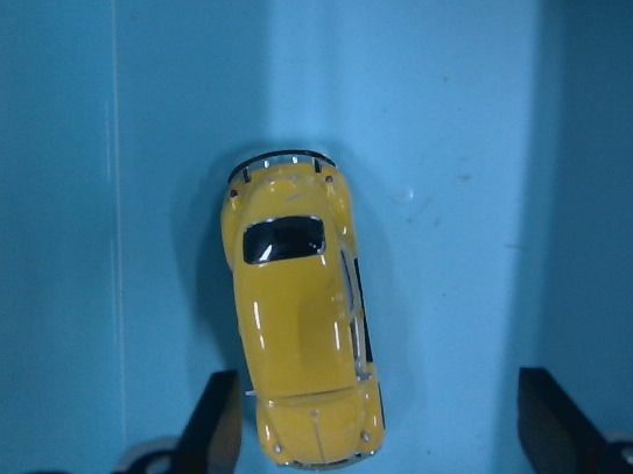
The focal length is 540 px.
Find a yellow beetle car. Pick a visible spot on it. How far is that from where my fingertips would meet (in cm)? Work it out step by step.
Where the fingertips would meet: pixel (377, 393), depth ~ 16.0 cm
Yellow beetle car: pixel (286, 217), depth ~ 17.9 cm
Ahead = object depth - fingertip depth = 17.9 - 16.0 = 1.9 cm
Right of the fingertips ~ -2.9 cm
Down from the fingertips ~ -5.1 cm
Distance = sqrt(ahead**2 + right**2 + down**2) = sqrt(1.9**2 + (-2.9)**2 + (-5.1)**2) = 6.2 cm
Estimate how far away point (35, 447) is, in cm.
17.3
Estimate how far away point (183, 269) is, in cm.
21.2
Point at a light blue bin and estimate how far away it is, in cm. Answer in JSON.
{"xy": [499, 72], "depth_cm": 20.1}
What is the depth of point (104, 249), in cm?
20.4
